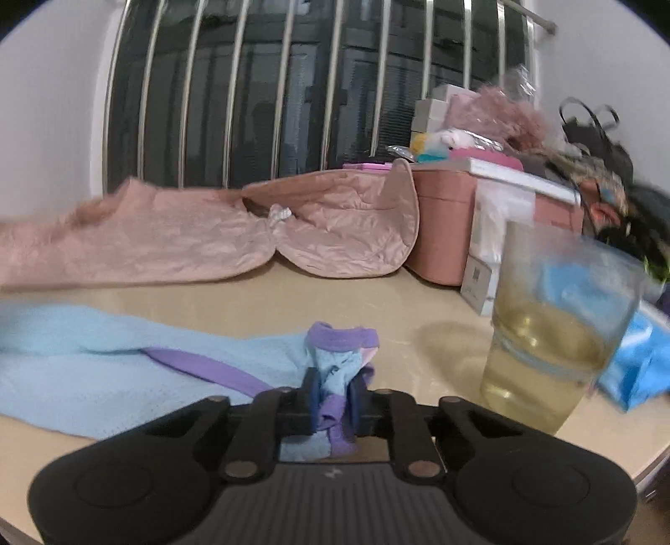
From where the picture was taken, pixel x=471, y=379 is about 20.0 centimetres away.
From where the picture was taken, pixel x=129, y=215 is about 64.1 centimetres away.
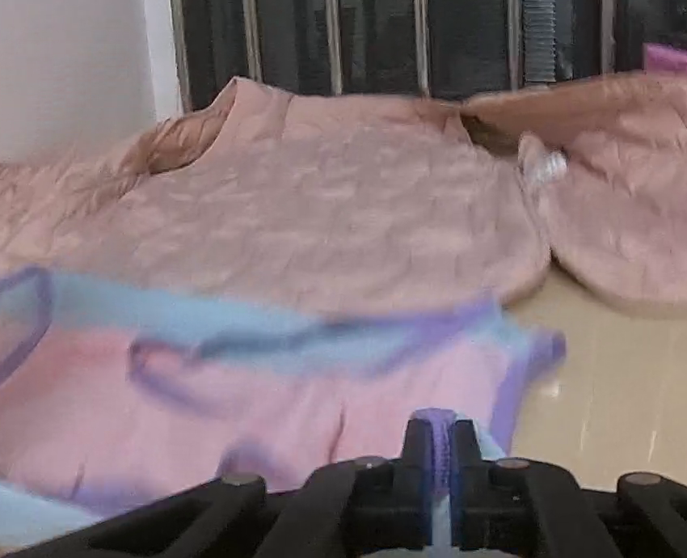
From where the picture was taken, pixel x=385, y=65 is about 90.5 centimetres away.
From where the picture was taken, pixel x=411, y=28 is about 86.5 centimetres away.
